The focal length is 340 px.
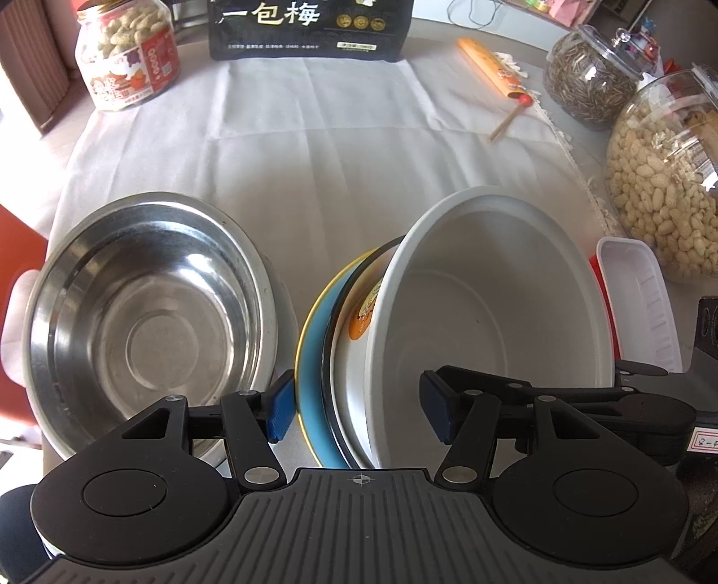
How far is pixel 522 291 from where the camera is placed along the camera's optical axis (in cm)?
17.7

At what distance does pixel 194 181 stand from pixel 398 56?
30.0 centimetres

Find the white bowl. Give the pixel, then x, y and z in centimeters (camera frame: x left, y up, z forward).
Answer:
[489,324], at (-8.0, -1.7, 19.6)

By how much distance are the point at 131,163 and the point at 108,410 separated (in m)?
0.225

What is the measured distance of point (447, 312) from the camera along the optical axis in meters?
0.190

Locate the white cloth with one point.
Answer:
[314, 135]

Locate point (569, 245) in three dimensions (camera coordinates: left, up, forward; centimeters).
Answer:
(-10.7, 2.6, 14.6)

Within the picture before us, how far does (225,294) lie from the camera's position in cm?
21.3

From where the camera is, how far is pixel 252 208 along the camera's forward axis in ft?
0.829

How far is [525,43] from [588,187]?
1804mm

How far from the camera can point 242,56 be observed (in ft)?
1.044

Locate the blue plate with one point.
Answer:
(314, 360)

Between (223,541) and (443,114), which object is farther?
(443,114)

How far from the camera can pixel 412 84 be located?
344 mm

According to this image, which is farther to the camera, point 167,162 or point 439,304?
point 167,162

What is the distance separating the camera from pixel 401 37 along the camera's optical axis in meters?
0.319

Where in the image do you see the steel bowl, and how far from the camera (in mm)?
(144,315), 201 mm

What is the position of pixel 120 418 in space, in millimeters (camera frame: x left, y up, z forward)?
(158, -81, 168)

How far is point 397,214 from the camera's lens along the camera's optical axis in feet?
0.894

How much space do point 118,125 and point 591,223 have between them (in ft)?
1.798

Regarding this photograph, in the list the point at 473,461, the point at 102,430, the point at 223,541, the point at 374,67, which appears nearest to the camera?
the point at 223,541
